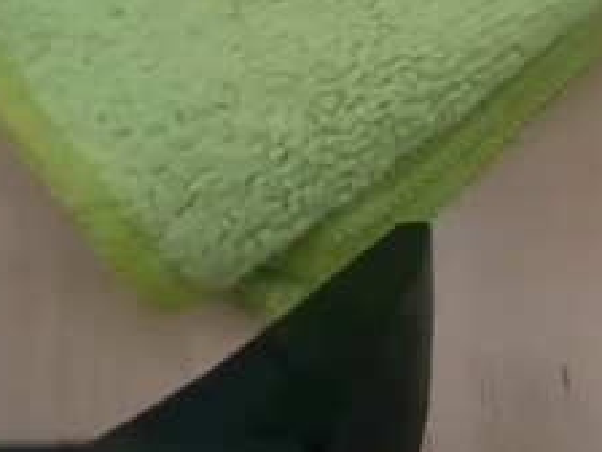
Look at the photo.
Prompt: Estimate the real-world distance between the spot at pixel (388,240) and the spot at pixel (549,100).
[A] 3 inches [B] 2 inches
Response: A

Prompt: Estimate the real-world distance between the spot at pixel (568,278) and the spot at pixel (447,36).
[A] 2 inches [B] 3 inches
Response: A

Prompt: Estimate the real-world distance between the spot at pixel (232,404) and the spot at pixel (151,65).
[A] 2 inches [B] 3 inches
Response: B

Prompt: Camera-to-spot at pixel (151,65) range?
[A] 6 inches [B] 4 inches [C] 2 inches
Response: A

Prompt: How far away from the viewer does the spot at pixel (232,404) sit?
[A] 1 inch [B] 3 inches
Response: B

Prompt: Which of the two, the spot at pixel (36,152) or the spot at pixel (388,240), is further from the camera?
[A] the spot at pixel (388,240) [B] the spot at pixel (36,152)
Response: B

